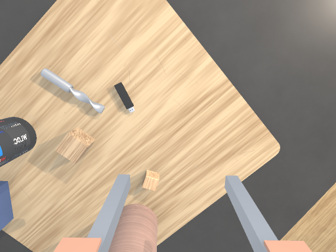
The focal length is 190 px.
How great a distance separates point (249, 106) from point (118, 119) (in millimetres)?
204

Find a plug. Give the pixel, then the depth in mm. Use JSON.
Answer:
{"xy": [125, 96], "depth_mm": 277}

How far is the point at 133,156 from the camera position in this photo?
1.015 ft

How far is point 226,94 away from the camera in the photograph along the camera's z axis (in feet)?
0.946

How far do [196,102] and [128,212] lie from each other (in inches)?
8.31

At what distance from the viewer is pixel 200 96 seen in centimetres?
28.8

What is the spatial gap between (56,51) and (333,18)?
15.55 inches

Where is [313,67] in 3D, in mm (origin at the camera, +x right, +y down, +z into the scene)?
(220, -88, 284)

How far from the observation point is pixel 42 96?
28.1 cm

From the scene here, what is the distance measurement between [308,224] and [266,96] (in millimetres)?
1584

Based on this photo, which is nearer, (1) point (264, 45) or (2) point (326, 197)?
(1) point (264, 45)

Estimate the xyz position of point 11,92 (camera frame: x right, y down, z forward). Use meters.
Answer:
(-0.231, -0.050, 0.278)

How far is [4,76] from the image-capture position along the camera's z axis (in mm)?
272

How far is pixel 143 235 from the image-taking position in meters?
0.273

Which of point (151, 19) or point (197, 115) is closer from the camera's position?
point (151, 19)

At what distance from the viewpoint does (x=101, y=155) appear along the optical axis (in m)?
0.307

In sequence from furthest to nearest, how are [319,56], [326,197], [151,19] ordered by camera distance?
[326,197] → [319,56] → [151,19]

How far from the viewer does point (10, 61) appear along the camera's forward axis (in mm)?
267

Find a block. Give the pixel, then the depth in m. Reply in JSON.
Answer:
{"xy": [74, 145], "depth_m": 0.267}

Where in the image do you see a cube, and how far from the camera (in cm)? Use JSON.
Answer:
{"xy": [150, 180], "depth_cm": 29.7}

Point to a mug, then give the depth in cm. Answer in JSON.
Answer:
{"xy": [135, 230], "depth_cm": 27.6}
